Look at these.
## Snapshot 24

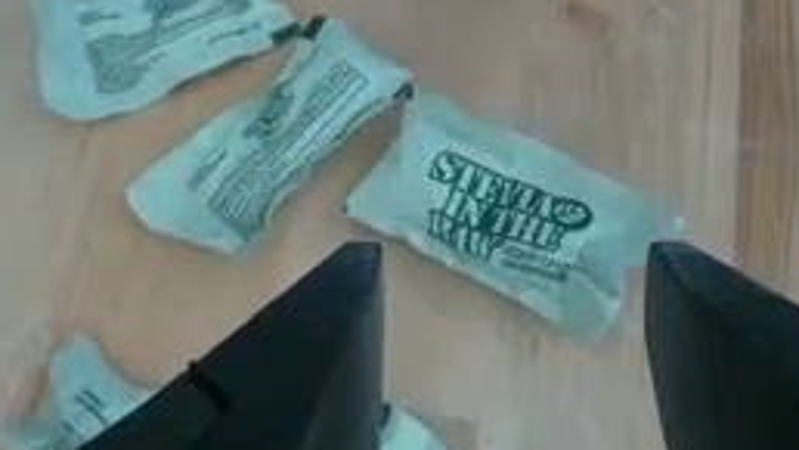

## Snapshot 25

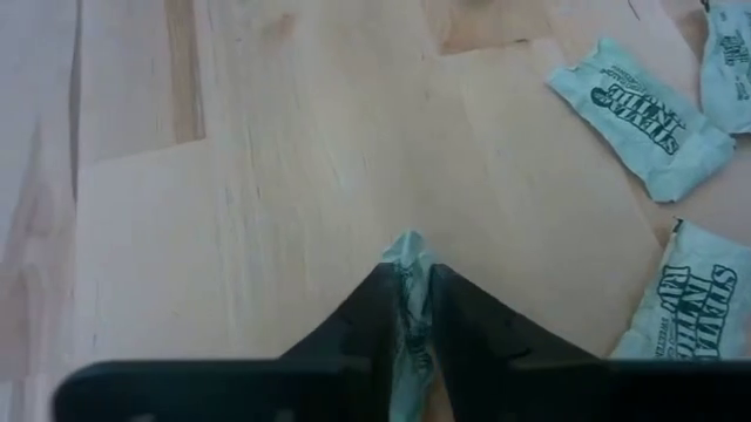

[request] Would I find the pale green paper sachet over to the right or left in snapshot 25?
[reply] right
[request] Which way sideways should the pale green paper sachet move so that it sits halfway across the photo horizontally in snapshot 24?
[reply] right
